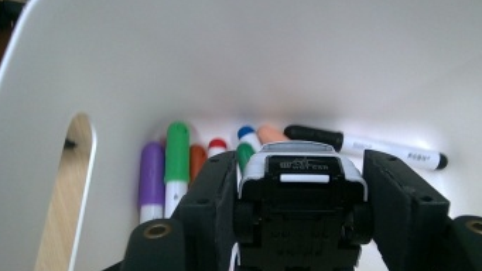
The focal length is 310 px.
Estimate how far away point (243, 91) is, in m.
0.213
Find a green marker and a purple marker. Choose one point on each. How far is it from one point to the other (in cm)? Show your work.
Green marker: pixel (177, 151), depth ~ 21.4 cm
Purple marker: pixel (151, 175), depth ~ 20.5 cm
Gap across the image ~ 2.1 cm
Depth gap = 21.4 - 20.5 = 0.9 cm
Total distance = sqrt(gap across the image**2 + depth gap**2) = sqrt(2.1**2 + 0.9**2) = 2.3 cm
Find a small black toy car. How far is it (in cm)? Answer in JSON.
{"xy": [297, 223], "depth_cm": 9.0}
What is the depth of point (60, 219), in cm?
22.3
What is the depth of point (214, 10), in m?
0.148
